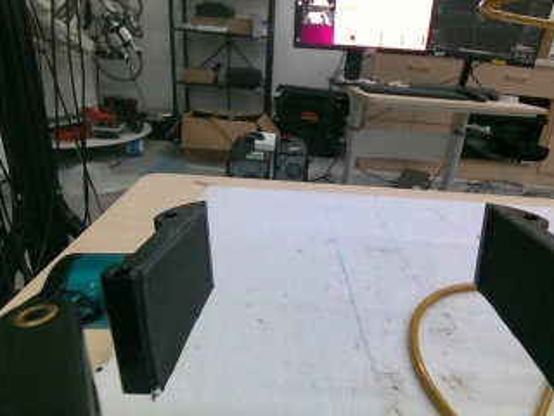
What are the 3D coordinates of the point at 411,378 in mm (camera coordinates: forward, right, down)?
(197, 73, 92)

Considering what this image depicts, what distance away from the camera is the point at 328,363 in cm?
20.6

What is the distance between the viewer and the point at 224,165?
258.5cm

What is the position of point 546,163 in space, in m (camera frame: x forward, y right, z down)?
(2.581, 1.972, -0.324)

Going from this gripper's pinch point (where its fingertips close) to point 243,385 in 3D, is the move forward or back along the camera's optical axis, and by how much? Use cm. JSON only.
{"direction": "forward", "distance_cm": 8.0}

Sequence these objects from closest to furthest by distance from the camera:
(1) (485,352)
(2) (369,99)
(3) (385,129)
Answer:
(1) (485,352) < (2) (369,99) < (3) (385,129)

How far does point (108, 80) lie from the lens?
10.257ft

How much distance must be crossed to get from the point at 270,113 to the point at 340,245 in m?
2.779

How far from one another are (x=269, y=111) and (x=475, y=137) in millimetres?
1555

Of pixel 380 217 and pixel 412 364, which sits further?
pixel 380 217

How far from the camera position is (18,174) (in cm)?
108.5

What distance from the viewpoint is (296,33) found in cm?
159.5

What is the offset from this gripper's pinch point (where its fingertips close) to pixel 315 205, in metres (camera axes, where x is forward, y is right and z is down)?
(0.297, 0.024, -0.010)

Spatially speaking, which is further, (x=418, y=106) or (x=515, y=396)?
(x=418, y=106)

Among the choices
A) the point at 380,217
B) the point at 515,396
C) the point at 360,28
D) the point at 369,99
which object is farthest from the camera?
the point at 360,28

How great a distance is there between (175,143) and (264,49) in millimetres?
1050

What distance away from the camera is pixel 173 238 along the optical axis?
0.081 m

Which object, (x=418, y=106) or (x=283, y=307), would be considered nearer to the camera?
(x=283, y=307)

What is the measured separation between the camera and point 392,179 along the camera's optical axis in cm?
253.7

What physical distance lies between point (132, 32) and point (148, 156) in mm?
885

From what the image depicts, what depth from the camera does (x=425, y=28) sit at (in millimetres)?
1622

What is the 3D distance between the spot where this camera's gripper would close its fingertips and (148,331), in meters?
0.062

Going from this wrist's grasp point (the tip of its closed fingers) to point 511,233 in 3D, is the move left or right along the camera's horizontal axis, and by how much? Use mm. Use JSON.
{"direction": "right", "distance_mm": 37}

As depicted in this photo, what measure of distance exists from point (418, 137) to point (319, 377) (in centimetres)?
194.7

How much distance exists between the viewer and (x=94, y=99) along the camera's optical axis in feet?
9.525

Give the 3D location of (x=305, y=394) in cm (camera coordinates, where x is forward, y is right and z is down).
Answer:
(18.8, 1.5, 9.4)

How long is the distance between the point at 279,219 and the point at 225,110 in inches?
117.91
